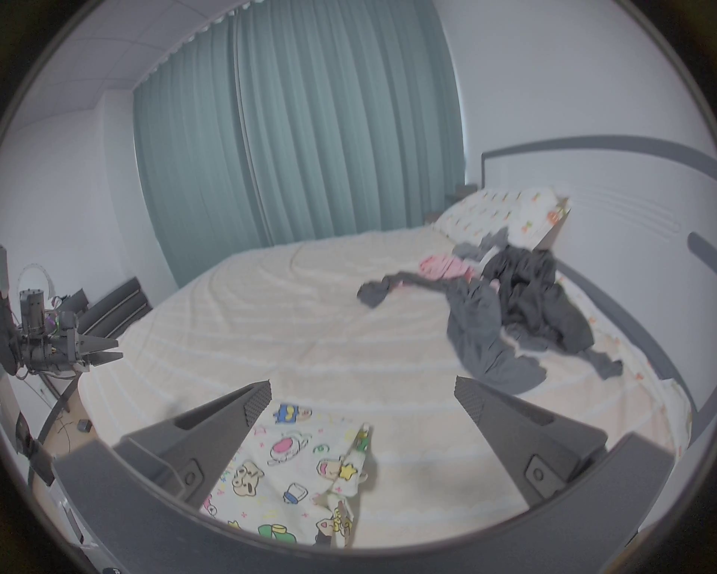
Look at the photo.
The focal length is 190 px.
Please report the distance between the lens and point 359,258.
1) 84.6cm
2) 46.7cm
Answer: 1
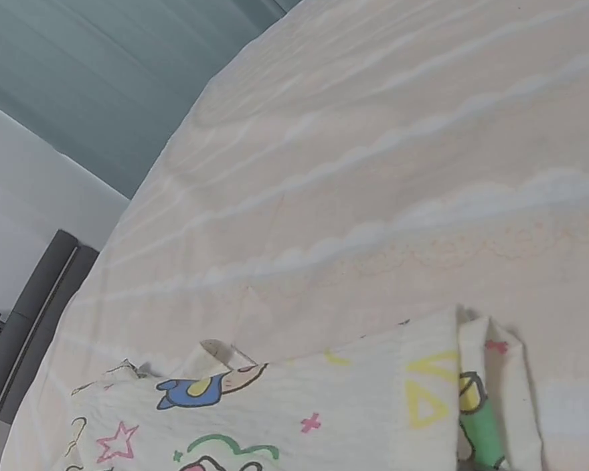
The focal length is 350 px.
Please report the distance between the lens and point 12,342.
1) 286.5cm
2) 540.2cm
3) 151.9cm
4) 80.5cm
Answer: 3
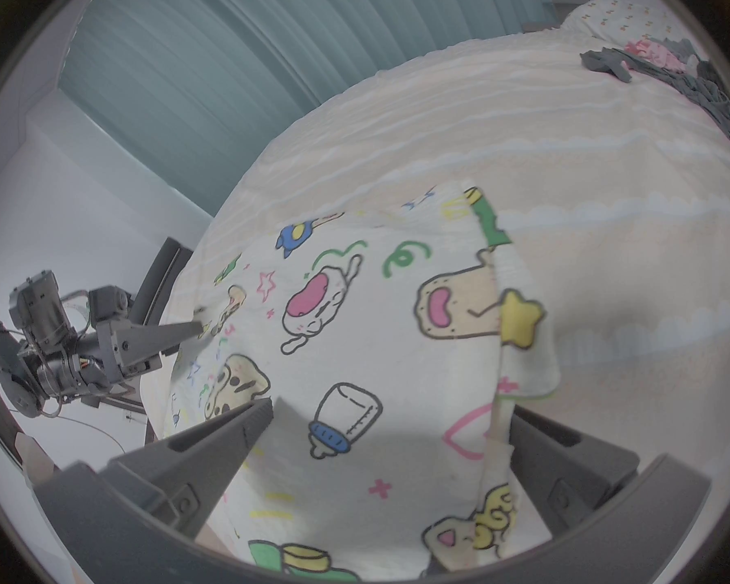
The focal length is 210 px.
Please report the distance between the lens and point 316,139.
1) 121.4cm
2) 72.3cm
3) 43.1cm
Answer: 3
